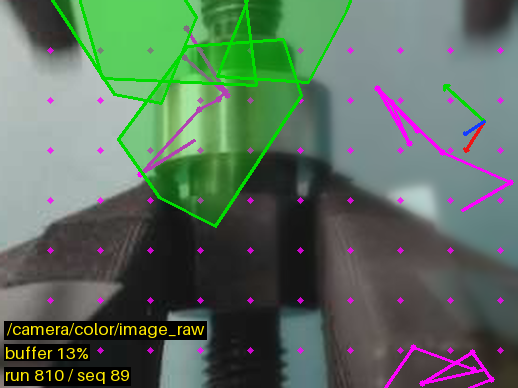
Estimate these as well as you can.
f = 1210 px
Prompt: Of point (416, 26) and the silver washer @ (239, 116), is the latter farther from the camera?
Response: nope

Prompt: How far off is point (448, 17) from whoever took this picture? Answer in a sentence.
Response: Judging by eye, point (448, 17) is 246 mm from the camera.

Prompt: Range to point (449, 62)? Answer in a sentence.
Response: From where the picture was taken, point (449, 62) is about 242 mm away.

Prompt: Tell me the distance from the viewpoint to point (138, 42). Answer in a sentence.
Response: Point (138, 42) sits 254 mm from the camera.

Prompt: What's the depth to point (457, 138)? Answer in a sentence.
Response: The camera sees point (457, 138) at a depth of 236 mm.

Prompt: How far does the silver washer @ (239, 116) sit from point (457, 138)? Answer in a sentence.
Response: The straight-line distance between point (457, 138) and the silver washer @ (239, 116) is 93 mm.

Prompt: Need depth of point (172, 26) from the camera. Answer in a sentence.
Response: The estimated depth of point (172, 26) from the camera is 254 mm.

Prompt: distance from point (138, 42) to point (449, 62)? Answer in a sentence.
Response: The distance separating point (138, 42) and point (449, 62) is roughly 65 mm.

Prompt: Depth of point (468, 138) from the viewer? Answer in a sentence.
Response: Point (468, 138) is at a depth of 236 mm.

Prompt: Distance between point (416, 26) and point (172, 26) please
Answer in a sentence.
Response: Between point (416, 26) and point (172, 26), the distance is 51 mm.

